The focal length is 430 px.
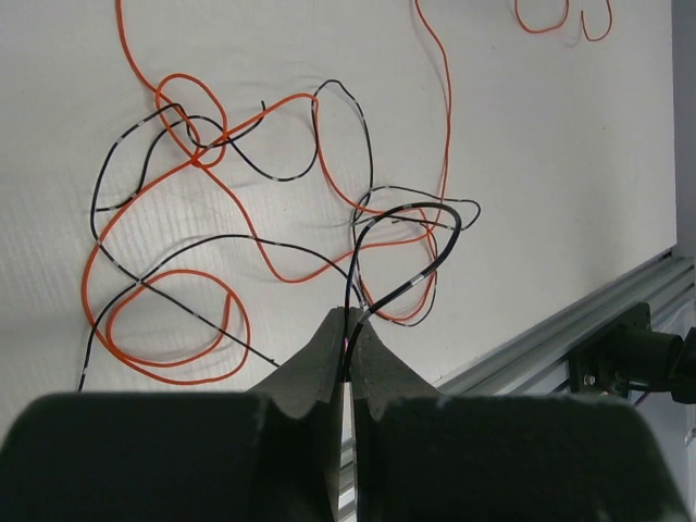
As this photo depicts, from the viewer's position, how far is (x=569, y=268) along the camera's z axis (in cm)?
45.9

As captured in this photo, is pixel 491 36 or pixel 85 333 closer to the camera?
pixel 85 333

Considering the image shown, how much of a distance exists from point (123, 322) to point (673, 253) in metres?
0.795

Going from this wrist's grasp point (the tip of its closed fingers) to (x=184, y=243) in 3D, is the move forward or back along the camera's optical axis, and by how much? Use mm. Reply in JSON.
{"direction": "forward", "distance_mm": 74}

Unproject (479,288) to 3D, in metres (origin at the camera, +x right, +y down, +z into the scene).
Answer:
(0.111, 0.018, 0.369)

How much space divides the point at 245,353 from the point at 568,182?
1.253 ft

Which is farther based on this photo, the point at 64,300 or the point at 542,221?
the point at 542,221

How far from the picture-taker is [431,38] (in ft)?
1.048

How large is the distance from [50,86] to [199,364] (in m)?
0.149

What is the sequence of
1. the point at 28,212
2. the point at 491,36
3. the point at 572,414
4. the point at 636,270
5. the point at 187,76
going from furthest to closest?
the point at 636,270
the point at 491,36
the point at 187,76
the point at 28,212
the point at 572,414

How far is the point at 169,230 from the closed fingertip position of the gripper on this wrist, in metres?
0.121

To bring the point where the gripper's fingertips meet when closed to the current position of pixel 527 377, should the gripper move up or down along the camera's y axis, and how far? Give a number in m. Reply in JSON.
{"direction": "down", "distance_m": 0.091}

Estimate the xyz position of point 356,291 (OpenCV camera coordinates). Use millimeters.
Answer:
(4, 16, 290)

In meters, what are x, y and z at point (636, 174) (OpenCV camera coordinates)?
(0.373, -0.122, 0.550)

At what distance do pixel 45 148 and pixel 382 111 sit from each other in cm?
19.9

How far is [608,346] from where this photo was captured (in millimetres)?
500

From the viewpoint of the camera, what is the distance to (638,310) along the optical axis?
55.4 centimetres

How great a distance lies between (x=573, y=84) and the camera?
444 millimetres

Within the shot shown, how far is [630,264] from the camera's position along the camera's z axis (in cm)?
55.6

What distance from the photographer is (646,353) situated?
18.51 inches

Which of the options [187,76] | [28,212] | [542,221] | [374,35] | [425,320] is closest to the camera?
[28,212]

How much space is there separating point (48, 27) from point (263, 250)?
141 millimetres

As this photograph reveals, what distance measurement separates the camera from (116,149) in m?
0.203

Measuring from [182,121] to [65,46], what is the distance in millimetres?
56

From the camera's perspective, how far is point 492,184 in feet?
1.220

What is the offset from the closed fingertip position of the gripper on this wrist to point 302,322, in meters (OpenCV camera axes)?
(-0.028, 0.017, 0.119)

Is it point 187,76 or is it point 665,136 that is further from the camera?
point 665,136
